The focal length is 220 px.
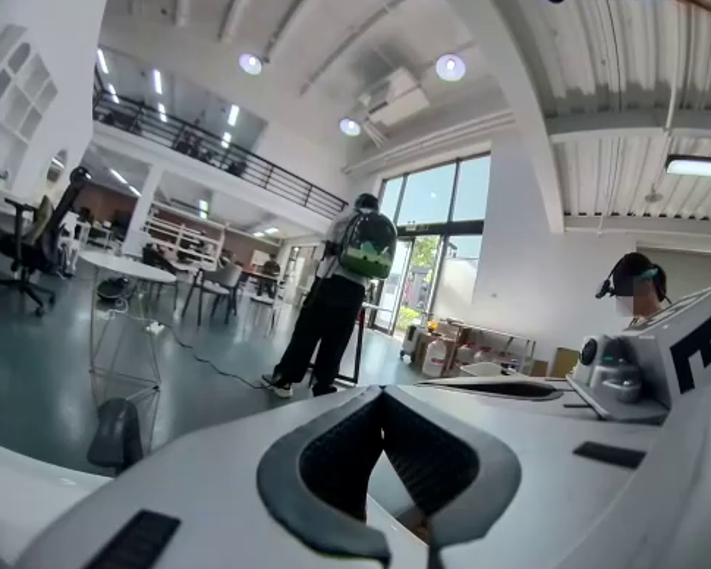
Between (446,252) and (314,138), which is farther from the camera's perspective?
(314,138)

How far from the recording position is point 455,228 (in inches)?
168.50

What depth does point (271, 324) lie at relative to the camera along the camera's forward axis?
3.108 meters

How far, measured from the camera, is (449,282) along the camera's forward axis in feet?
13.736

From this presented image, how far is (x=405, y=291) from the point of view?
5.015 meters

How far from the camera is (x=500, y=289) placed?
311.4cm

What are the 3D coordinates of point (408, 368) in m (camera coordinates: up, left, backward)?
(-1.157, -0.701, -2.865)

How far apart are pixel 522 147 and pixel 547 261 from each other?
7.564 ft

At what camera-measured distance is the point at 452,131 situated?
12.983ft

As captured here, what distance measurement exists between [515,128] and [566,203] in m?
2.271

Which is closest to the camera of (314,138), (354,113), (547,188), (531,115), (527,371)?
(531,115)

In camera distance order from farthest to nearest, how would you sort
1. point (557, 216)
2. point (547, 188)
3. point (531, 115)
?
point (557, 216) → point (547, 188) → point (531, 115)

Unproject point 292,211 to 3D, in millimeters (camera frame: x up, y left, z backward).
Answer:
(2006, 1778, -5936)

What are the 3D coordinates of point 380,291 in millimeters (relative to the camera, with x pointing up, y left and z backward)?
(-169, -623, -5557)

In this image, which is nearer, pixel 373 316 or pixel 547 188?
pixel 547 188

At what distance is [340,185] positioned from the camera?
22.819 ft

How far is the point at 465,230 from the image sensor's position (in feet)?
13.350

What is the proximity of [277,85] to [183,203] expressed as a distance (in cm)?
437.4

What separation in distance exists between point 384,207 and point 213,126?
247.00 inches

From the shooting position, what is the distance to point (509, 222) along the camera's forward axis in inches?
123.50

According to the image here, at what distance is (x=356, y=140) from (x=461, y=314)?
6332 mm

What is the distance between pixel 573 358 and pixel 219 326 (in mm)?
4603

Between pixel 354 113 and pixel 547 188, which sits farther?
pixel 354 113
